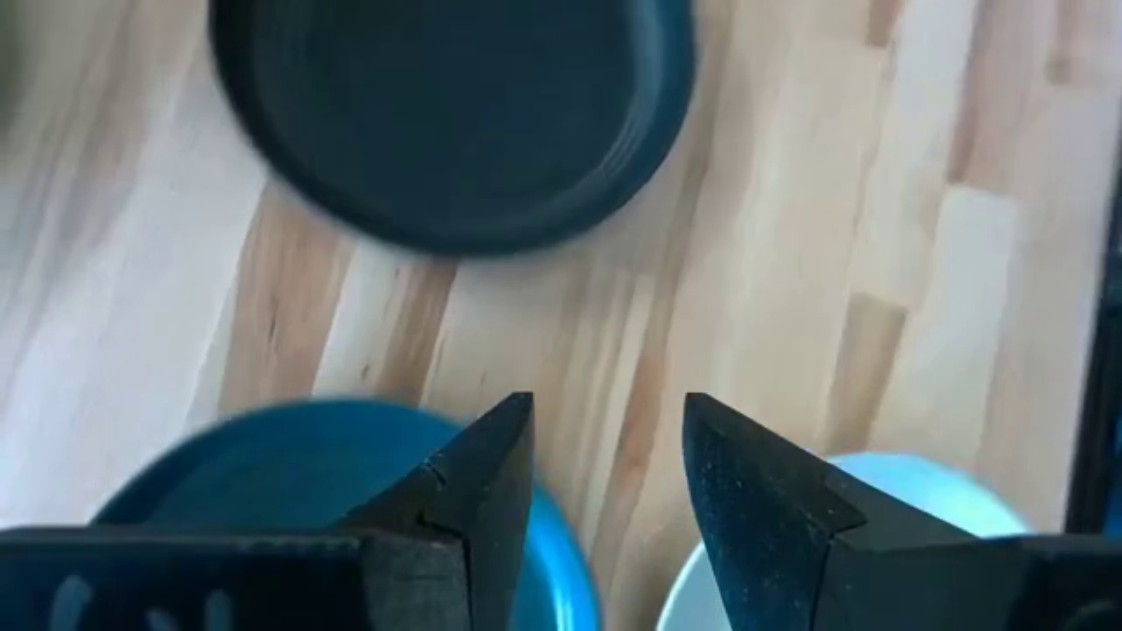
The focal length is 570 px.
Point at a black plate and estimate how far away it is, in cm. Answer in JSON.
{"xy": [465, 120], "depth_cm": 24.9}
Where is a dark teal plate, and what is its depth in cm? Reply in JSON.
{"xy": [274, 472], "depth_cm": 21.9}
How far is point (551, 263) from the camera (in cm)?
25.5
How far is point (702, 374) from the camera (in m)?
0.260
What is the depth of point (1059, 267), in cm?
29.0
